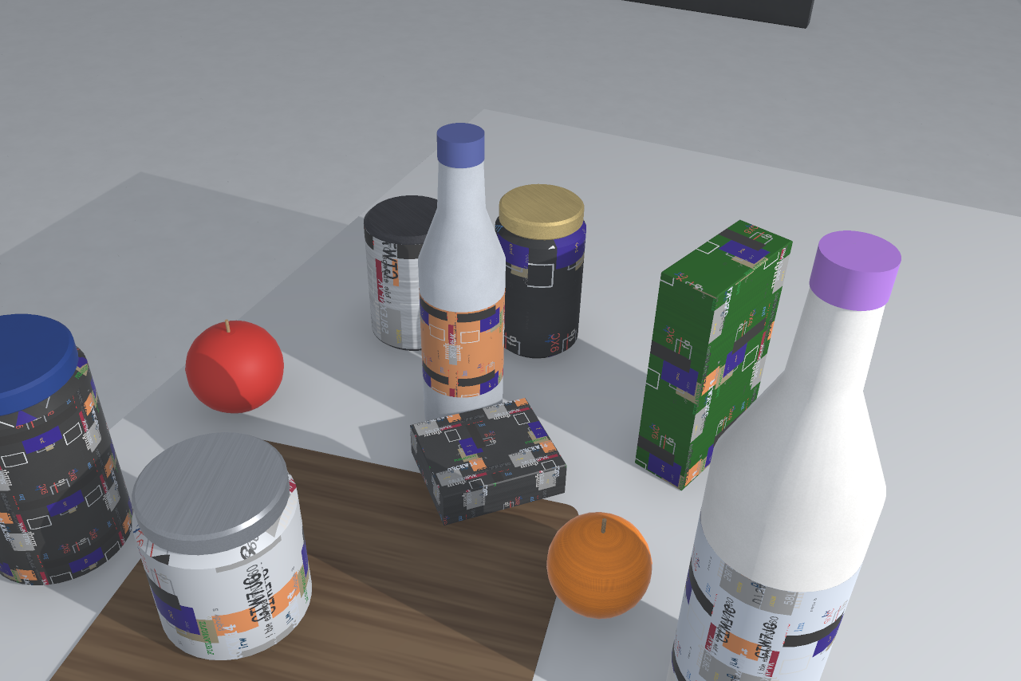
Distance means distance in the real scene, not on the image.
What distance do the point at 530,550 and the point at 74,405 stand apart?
291mm

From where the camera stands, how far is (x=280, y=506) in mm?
519

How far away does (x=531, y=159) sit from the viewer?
3.562 ft

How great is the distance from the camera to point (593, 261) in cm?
91.4

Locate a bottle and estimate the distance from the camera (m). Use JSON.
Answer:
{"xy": [793, 490], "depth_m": 0.394}

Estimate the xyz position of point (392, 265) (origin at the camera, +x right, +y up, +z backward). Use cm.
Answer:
(-9.2, 5.9, -74.4)

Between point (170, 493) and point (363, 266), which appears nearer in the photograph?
point (170, 493)

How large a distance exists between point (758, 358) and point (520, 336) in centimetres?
19.5

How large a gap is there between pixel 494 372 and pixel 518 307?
0.087 metres

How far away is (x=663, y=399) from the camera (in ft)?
2.116

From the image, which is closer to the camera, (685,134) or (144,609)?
(144,609)

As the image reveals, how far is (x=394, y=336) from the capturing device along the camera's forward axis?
785 millimetres

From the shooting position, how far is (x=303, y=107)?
109.65 inches

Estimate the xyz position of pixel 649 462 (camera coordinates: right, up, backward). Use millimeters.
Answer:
(99, -87, -683)

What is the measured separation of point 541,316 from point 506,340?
1.68 inches

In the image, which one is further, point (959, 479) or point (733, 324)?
point (959, 479)

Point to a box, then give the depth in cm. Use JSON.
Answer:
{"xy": [708, 347], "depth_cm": 59.8}

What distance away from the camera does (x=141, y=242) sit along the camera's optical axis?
85.21 inches

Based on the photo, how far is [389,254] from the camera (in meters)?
0.738
